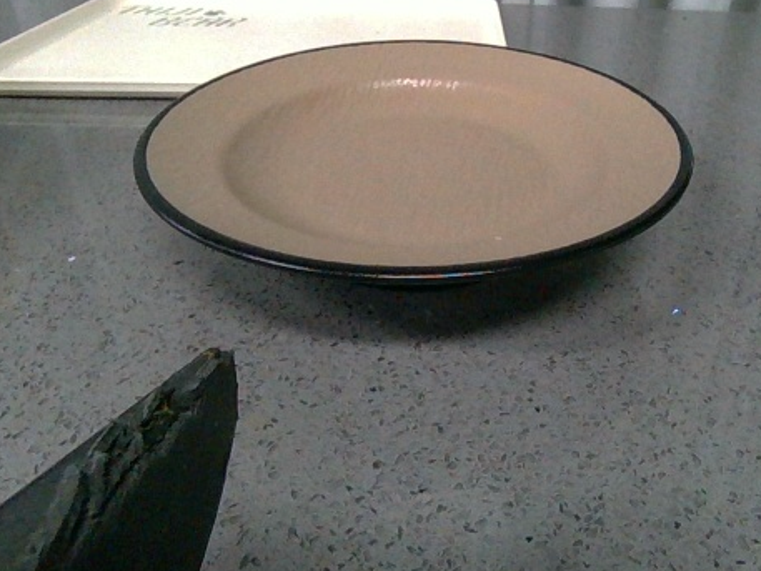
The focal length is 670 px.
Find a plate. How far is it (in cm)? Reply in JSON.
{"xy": [387, 162], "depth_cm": 32.0}
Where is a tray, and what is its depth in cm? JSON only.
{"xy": [142, 42], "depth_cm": 55.1}
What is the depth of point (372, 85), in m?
0.35
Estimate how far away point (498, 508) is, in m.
0.18
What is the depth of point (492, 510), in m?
0.18
